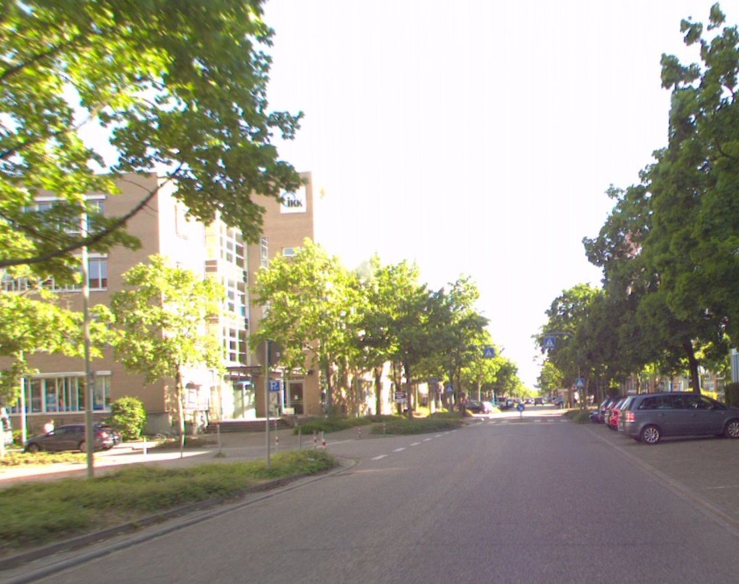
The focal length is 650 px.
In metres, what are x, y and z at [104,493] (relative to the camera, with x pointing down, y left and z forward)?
(3.15, 3.98, 11.14)

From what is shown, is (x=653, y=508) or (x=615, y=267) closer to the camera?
(x=653, y=508)

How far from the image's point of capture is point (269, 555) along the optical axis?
23.3 ft

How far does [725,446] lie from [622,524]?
10972 millimetres

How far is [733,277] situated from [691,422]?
568 centimetres

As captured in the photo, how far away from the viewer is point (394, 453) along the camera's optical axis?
22.0m

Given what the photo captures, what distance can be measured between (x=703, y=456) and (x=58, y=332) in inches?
975

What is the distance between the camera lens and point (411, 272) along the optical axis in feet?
135

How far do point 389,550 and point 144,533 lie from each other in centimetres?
411

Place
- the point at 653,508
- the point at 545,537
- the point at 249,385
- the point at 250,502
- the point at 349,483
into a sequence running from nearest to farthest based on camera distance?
the point at 545,537 < the point at 653,508 < the point at 250,502 < the point at 349,483 < the point at 249,385

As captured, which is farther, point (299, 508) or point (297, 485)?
point (297, 485)

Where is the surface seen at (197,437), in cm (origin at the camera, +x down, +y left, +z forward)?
(864, 967, 4137)

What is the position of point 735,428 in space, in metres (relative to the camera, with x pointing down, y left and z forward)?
(4.02, -11.35, 17.88)

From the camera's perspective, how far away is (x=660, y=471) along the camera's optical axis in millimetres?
11748

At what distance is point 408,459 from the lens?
1903cm

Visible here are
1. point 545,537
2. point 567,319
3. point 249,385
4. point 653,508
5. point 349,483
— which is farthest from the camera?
point 567,319

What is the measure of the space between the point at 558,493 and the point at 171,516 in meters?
5.93

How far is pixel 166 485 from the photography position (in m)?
12.7

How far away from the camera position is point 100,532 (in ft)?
29.6

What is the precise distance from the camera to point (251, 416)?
5115cm

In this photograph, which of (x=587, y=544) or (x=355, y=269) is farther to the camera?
(x=355, y=269)

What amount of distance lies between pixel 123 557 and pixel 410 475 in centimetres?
744

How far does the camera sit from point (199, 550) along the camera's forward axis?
7.83 metres
